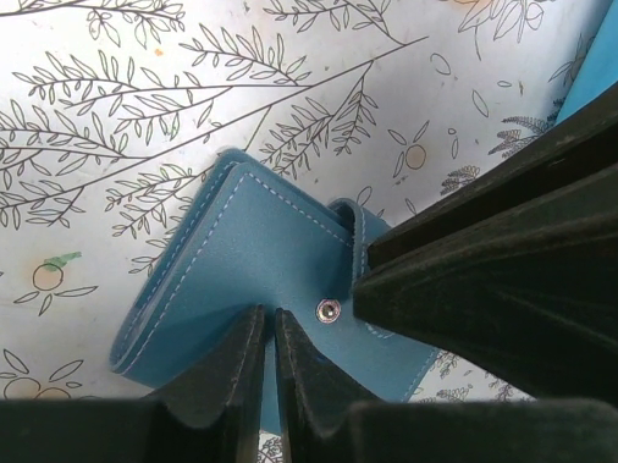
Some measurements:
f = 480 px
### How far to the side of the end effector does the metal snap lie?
19 millimeters right.

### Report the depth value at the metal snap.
157 millimeters.

